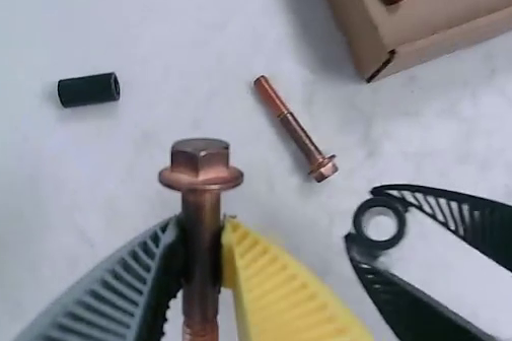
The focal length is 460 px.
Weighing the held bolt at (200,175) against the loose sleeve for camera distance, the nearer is the held bolt.
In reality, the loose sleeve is 1.7 cm wide.
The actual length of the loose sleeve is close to 3.5 cm.
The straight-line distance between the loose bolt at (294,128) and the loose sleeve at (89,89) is 12.2 cm.
